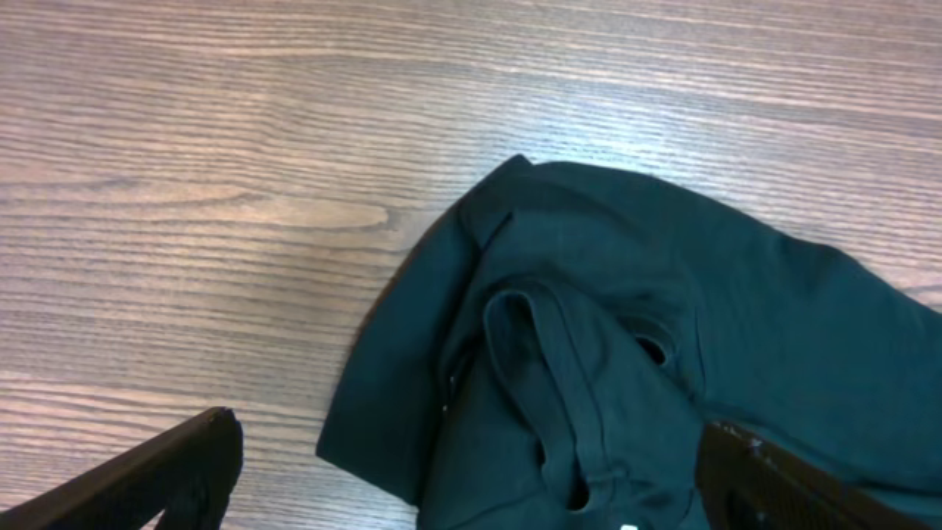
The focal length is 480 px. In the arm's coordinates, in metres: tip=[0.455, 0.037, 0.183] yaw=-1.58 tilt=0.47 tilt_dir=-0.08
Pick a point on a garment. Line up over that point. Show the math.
Garment: pixel (629, 321)
Going straight down, the gripper lands at: (459, 331)
Gap right in the picture ≈ 0.097 m
Gap up in the picture ≈ 0.005 m
Picture right, in the arm's axes = (cos(yaw), sin(yaw)) = (cos(-1.58), sin(-1.58)) = (-0.009, -1.000)
Picture up, in the arm's axes = (-sin(yaw), cos(yaw)) = (1.000, -0.009)
Move = gap right × picture right + gap up × picture up = 0.097 × (-0.009, -1.000) + 0.005 × (1.000, -0.009) = (0.004, -0.097) m
Goal = tip + move = (0.455, 0.037) + (0.004, -0.097) = (0.459, -0.060) m
Length of the move = √(0.004² + (-0.097)²) = 0.097 m
Already lined up (within 0.02 m)? 0.097 ≥ 0.02, so no
